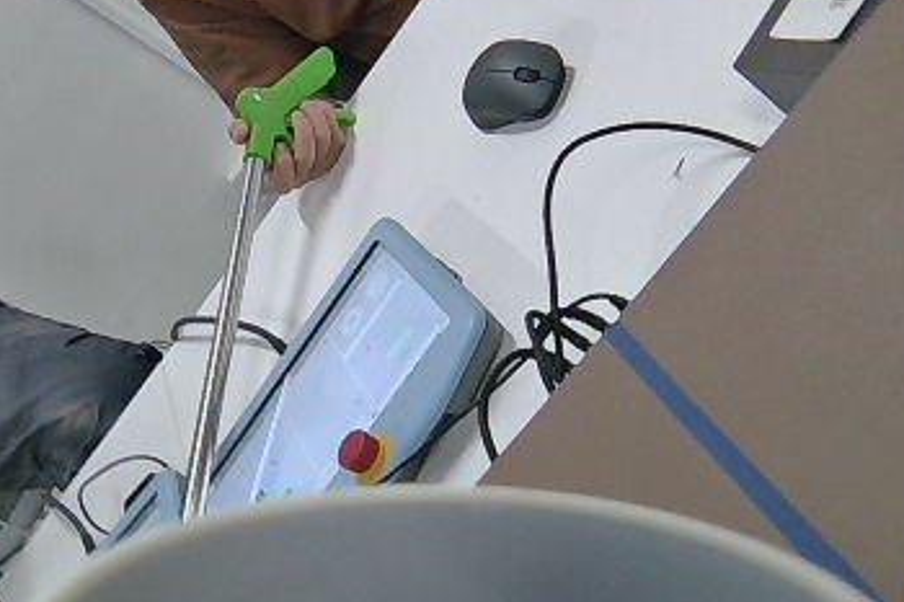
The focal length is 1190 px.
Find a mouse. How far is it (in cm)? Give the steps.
Pixel: (517, 78)
Endpoints: (505, 39), (522, 123)
Span in the image = sqrt((522 - 505)**2 + (123 - 39)**2) = 86 px
Physical span ~ 6.8 cm
Distance from the camera = focal length * physical span / span in the image = 1190 * 6.8 / 86 = 94.1 cm
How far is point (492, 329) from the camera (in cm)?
78.2
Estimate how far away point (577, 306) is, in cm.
66.7
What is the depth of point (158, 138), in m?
2.418
